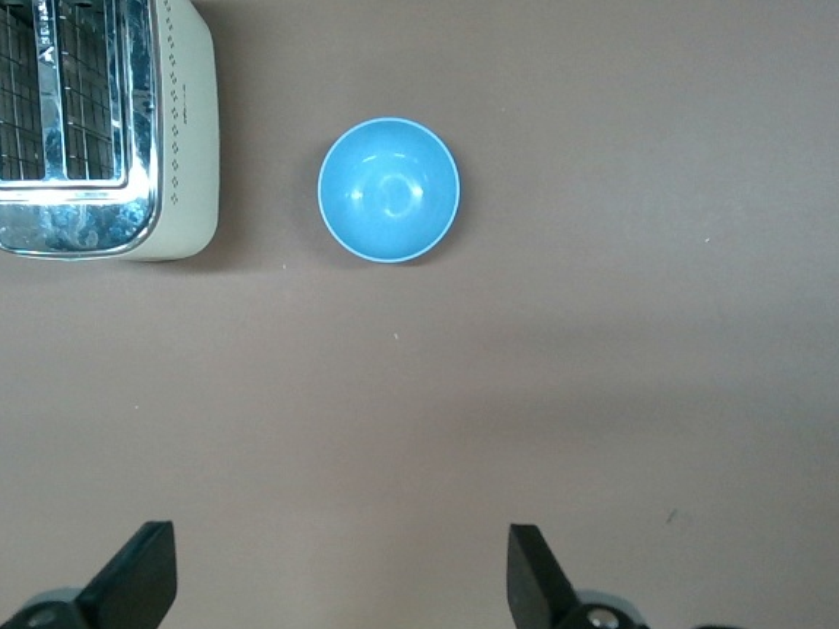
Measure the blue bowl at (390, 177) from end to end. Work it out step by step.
Physical span ~ 13.6 cm
Endpoints: (388, 118), (388, 261)
Span in pixels = 261 - 118 = 143 px
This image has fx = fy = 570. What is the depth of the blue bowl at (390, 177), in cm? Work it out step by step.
Depth = focal length * physical span / span in pixels = 570 * 13.6 / 143 = 54.2 cm
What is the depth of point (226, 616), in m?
0.657
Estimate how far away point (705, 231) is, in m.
0.590
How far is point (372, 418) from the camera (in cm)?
62.2
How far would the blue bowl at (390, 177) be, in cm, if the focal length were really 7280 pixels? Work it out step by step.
Depth = focal length * physical span / span in pixels = 7280 * 13.6 / 143 = 692.4 cm
